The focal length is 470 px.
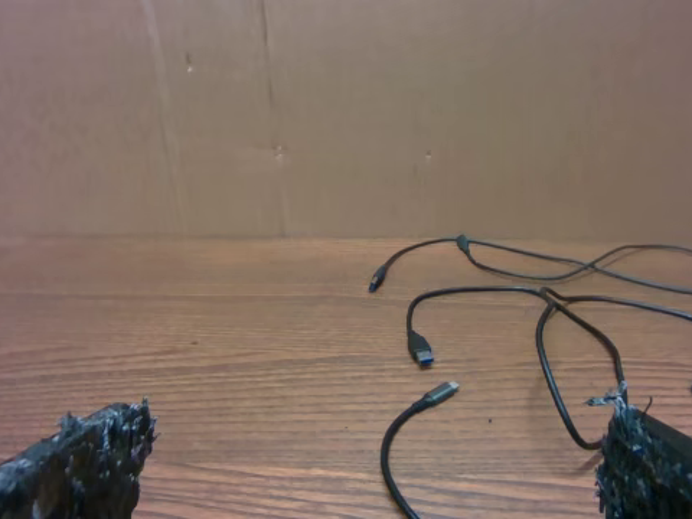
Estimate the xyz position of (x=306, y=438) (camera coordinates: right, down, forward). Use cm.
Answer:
(-2.7, 12.5, 33.0)

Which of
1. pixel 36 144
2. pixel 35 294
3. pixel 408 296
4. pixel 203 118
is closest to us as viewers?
pixel 408 296

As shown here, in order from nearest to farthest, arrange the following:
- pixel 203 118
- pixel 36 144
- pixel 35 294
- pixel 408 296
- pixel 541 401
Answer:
1. pixel 541 401
2. pixel 408 296
3. pixel 35 294
4. pixel 203 118
5. pixel 36 144

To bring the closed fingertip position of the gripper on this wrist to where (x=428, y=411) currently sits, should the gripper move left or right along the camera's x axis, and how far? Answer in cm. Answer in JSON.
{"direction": "right", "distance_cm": 5.5}

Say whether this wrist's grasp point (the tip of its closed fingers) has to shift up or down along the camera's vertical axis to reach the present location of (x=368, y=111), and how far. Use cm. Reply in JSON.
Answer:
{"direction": "up", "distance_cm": 21.6}

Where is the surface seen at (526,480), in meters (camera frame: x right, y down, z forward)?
(0.114, 0.139, 0.285)

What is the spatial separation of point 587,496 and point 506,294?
0.240 meters

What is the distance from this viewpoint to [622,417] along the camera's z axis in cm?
8.7

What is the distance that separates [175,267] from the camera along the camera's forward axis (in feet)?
1.925

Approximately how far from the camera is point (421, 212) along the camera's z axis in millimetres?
617

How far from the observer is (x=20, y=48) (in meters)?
0.602

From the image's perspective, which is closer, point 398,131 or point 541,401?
point 541,401

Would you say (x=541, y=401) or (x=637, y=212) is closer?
(x=541, y=401)

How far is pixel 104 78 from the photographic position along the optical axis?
0.603 metres

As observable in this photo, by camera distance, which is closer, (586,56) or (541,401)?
(541,401)

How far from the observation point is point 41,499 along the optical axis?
0.226ft

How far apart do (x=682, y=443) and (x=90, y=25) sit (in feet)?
2.277

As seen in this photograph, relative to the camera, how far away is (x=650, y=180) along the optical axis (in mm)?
554

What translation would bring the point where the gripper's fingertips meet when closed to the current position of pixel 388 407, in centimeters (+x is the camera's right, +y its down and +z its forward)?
(2.6, 7.7, 25.7)

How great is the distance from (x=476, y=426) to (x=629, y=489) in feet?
0.847

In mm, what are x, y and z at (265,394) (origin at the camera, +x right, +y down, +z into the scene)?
(-62, 106, 373)

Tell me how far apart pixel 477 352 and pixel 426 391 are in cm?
7.0

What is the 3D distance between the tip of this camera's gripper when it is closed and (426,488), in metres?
0.224

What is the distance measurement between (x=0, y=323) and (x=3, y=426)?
16.9cm

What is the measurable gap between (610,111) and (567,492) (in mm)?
443

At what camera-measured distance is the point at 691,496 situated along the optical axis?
0.067 meters

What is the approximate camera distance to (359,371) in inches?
15.35
